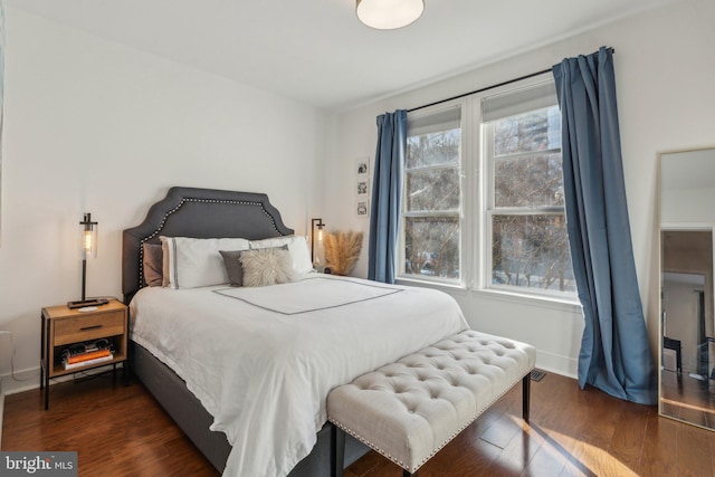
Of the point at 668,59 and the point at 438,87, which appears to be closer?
the point at 668,59

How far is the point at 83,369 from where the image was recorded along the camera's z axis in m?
2.27

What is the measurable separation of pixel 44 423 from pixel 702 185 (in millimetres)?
4191

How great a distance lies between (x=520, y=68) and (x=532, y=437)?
110 inches

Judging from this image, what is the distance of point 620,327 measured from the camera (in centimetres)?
236

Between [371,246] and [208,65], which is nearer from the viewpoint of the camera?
[208,65]

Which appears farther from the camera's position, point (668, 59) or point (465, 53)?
point (465, 53)

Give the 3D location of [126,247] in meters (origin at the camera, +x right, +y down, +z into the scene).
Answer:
(-1.87, 0.07, 2.82)

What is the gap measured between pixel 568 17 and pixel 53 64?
3.74 meters

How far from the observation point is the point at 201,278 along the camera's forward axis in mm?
2746

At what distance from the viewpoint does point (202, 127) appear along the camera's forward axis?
11.0 feet

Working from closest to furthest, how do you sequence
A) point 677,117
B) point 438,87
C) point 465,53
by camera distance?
point 677,117 < point 465,53 < point 438,87

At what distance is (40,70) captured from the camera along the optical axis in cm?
250

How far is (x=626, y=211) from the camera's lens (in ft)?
7.77

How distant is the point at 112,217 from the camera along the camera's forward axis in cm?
282

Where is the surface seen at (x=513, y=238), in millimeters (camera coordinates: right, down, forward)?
(1400, 0, 3117)

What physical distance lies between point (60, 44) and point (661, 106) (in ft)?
14.1

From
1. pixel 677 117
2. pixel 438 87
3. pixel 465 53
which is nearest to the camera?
pixel 677 117

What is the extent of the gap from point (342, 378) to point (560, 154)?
2.52 m

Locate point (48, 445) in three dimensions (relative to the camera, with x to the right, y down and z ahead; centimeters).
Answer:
(-161, 108, 181)

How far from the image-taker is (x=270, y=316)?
182cm

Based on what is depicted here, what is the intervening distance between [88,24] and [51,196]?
131 centimetres

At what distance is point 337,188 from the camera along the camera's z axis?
14.7 feet
